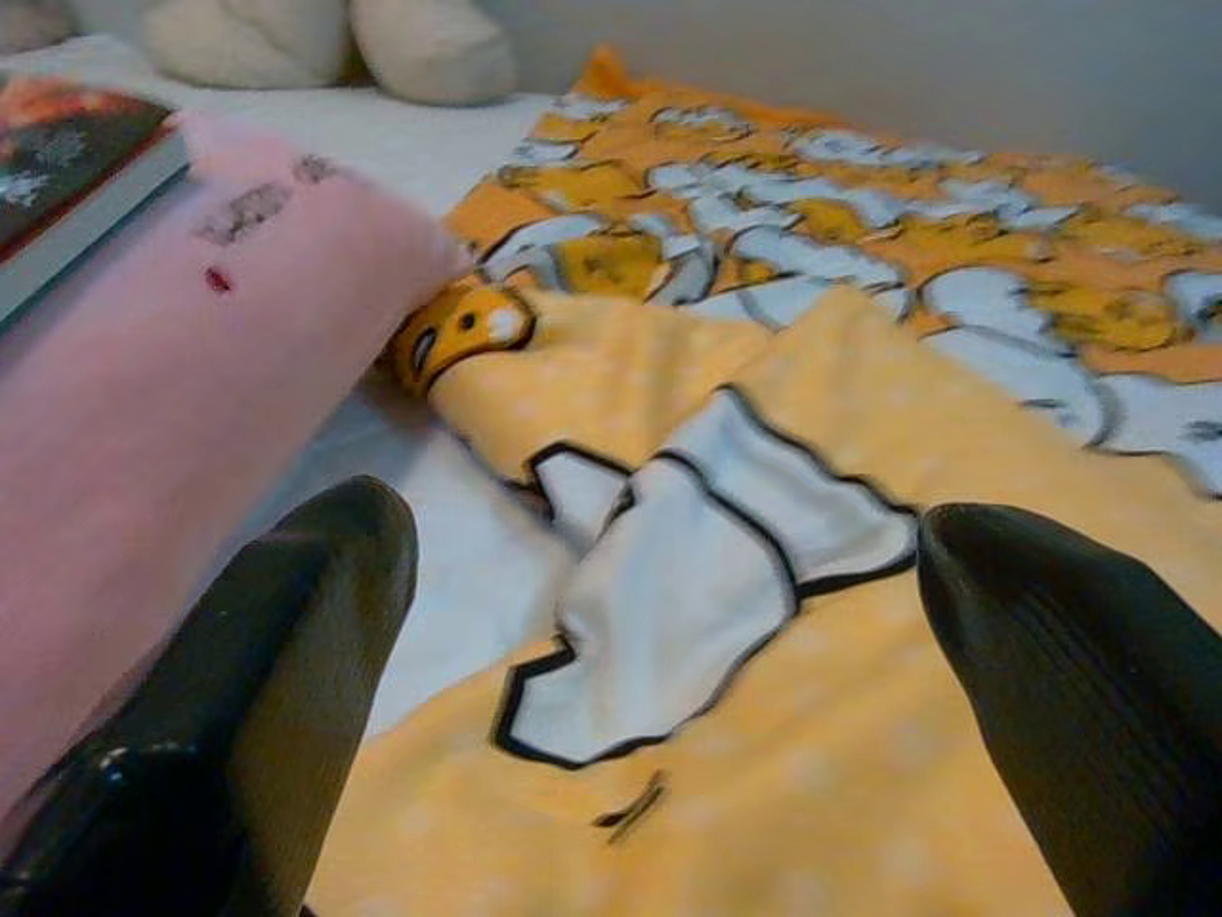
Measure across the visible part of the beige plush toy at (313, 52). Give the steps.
Real size ≈ 47.7 cm
Endpoints: (149, 52), (510, 52)
Size in pixels = 510 - 149 = 361 px
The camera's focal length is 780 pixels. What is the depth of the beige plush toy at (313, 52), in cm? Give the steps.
Distance = focal length × real size / size in pixels = 780 × 47.7 / 361 = 103.1 cm
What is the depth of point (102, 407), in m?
0.204
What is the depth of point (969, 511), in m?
0.096
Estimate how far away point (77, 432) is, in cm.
19.7
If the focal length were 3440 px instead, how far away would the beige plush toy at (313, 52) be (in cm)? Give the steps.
Distance = focal length × real size / size in pixels = 3440 × 47.7 / 361 = 454.5 cm
